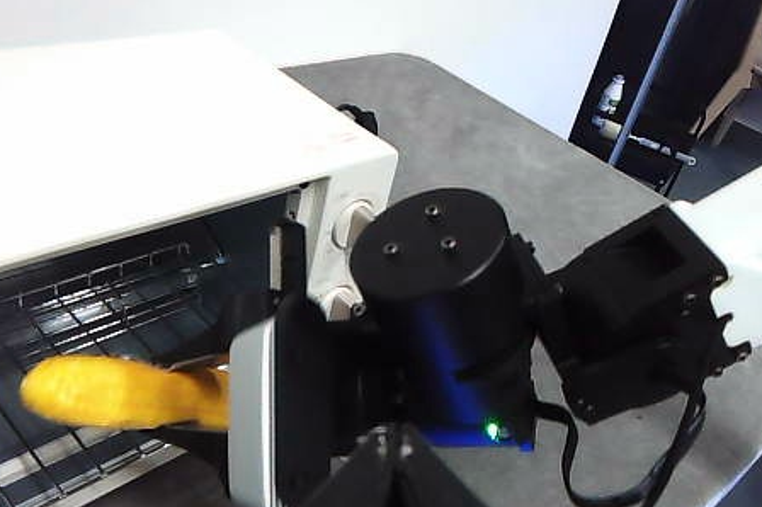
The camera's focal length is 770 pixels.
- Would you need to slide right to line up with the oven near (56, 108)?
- No.
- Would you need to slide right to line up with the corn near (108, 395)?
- No.
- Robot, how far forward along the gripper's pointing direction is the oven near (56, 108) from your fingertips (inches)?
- 14.4 in.
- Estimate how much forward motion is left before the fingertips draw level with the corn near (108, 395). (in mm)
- 155 mm.
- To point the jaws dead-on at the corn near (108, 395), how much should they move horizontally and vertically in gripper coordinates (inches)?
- Left 4.3 in, down 2.6 in.
